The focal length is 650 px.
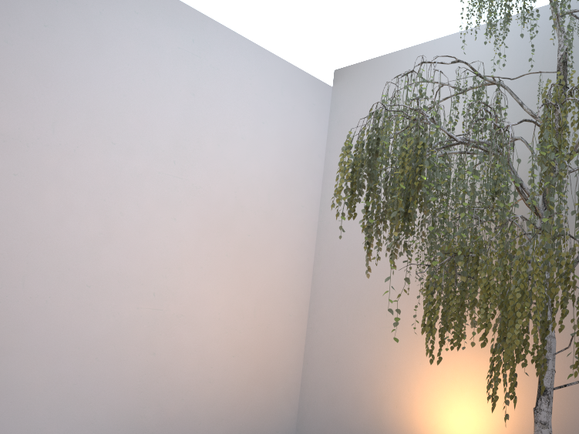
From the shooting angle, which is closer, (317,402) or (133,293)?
(133,293)

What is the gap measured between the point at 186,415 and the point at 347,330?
1.24 m

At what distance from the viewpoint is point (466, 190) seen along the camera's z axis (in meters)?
2.78

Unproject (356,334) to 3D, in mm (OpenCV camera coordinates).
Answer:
(497, 878, 4877)

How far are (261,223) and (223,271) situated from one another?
49 centimetres

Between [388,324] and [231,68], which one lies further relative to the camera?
[231,68]

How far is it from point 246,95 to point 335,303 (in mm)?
1702

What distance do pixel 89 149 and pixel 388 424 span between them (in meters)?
2.60

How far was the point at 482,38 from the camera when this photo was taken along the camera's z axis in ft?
15.3

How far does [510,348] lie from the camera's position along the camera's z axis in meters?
2.27

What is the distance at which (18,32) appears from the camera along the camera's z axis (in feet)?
13.5

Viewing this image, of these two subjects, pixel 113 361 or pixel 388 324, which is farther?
pixel 388 324

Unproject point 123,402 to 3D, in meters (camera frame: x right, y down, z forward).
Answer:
(-0.95, 1.12, 4.24)

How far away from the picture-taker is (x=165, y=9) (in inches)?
187

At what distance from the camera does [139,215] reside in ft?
14.6

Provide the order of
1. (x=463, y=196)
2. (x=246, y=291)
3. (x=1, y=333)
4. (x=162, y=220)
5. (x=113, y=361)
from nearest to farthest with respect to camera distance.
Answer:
(x=463, y=196) < (x=1, y=333) < (x=113, y=361) < (x=162, y=220) < (x=246, y=291)

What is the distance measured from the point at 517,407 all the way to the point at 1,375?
2.84 metres

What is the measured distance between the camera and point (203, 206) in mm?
4766

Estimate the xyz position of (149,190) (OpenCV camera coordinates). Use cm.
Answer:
(-86, -16, 452)

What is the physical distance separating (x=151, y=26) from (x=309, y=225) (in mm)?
1819

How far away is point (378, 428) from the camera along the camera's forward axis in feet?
14.8

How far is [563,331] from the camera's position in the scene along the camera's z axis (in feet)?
12.0

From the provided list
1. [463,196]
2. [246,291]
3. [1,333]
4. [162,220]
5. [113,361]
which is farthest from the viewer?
[246,291]
